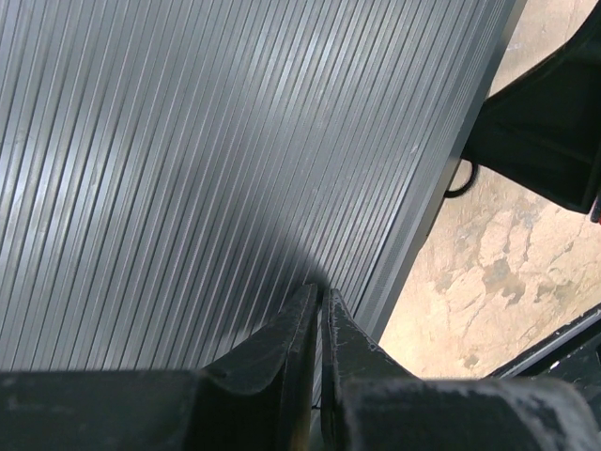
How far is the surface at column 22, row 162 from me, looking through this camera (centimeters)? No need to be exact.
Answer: 12 cm
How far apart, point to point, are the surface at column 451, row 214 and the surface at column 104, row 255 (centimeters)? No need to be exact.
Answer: 22 cm
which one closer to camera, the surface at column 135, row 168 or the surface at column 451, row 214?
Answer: the surface at column 135, row 168
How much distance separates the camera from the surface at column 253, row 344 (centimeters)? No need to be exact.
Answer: 9 cm
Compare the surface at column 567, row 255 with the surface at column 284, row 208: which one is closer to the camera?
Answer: the surface at column 284, row 208
